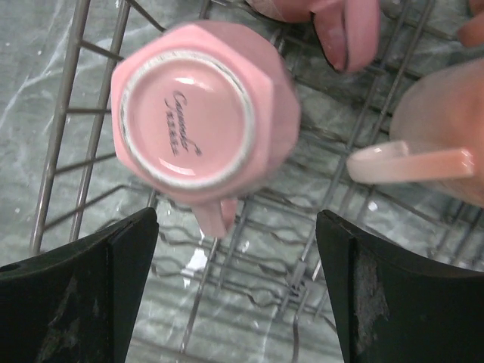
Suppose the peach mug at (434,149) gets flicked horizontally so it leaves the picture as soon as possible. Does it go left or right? right
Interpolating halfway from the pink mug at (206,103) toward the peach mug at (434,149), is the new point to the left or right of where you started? right
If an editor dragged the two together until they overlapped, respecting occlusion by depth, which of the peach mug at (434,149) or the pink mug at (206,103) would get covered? the peach mug
